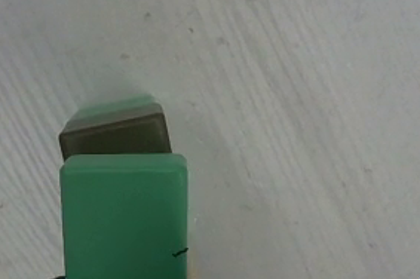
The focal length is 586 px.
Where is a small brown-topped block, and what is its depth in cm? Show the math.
Position in the image: (116, 131)
Edge pixels: (63, 131), (166, 124)
Size in pixels = √((166 − 63)² + (131 − 124)²) = 103 px
True size ≈ 2.7 cm
Distance = focal length × true size ÷ size in pixels = 586 × 2.7 ÷ 103 = 15.4 cm
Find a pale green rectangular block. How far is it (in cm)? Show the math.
Position in the image: (125, 267)
Edge pixels: (66, 271), (186, 271)
Size in pixels = 186 − 66 = 120 px
True size ≈ 2.9 cm
Distance = focal length × true size ÷ size in pixels = 586 × 2.9 ÷ 120 = 14.2 cm
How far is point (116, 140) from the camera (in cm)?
15.4
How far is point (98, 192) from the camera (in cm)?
13.5
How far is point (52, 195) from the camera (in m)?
0.218
